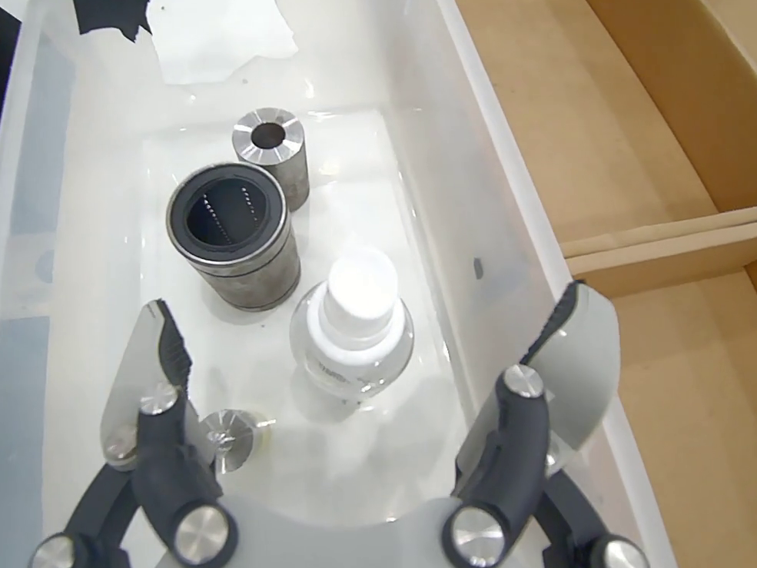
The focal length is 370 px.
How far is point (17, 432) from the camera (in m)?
0.115
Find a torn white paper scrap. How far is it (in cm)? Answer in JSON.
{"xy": [224, 32], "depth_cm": 19.5}
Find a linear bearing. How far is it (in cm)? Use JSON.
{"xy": [237, 255], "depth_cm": 14.9}
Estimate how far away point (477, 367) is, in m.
0.188
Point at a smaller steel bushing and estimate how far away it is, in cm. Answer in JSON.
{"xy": [269, 154], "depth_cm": 18.9}
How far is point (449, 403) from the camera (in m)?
0.200
